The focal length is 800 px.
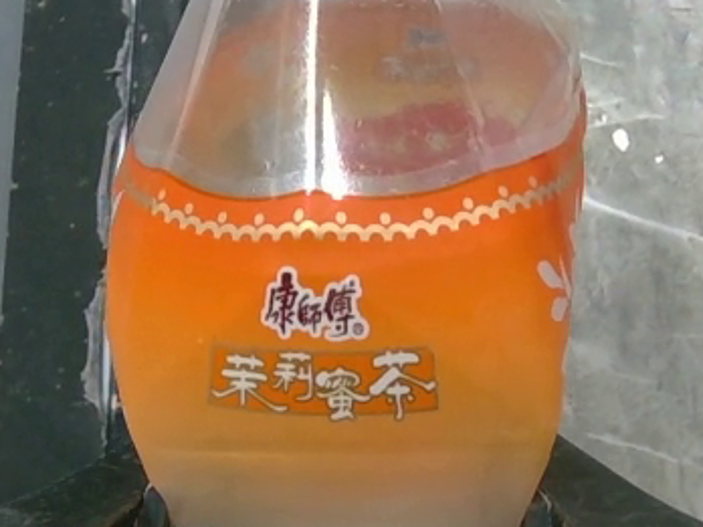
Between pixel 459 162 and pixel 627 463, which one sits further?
pixel 627 463

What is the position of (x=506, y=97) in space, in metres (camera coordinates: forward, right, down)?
(0.086, 0.017, -0.018)

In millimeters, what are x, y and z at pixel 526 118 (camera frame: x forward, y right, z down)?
(85, 19, -16)

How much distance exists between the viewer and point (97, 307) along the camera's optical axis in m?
0.324

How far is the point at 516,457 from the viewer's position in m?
0.078

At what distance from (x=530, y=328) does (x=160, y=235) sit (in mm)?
40

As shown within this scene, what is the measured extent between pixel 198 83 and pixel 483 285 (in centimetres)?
3.9

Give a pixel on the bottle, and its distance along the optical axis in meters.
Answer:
[346,348], 0.079 meters

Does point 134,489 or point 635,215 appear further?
point 635,215

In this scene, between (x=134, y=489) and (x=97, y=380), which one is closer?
(x=134, y=489)

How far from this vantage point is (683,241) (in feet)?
0.886

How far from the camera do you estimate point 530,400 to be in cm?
7.9

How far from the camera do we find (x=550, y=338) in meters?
0.081

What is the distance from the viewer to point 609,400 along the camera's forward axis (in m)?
0.268

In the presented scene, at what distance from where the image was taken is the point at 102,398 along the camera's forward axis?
0.317 meters

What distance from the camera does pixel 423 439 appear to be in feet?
0.256

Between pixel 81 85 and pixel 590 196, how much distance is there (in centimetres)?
21.7
